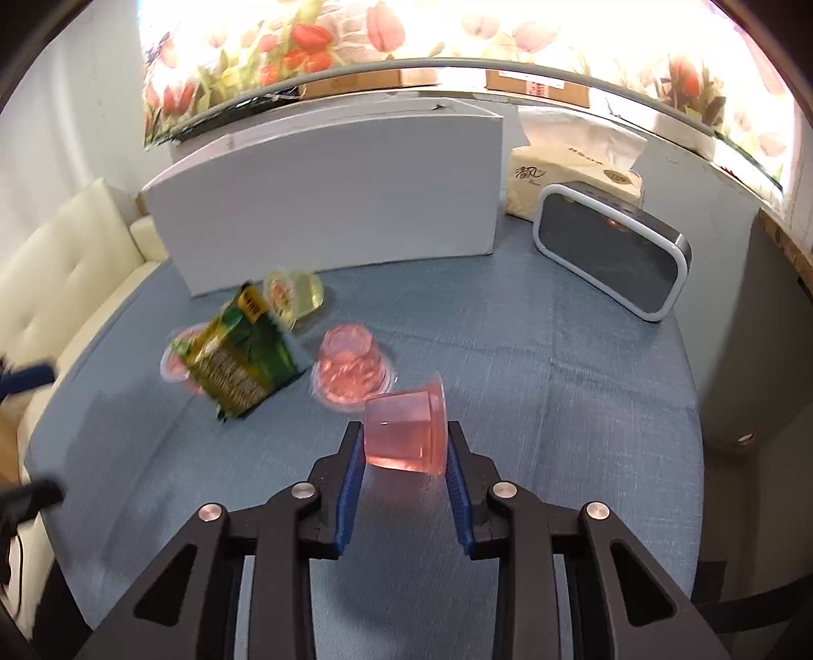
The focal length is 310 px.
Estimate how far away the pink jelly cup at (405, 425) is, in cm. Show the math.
Real size ~ 3.3 cm
Opposite edges: (405, 390), (405, 470)
Size in the image = 470 - 390 = 80 px
Depth = focal length * real size / size in the image = 310 * 3.3 / 80 = 12.8 cm
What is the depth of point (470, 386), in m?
0.181
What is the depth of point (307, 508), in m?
0.071
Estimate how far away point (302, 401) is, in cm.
18.2
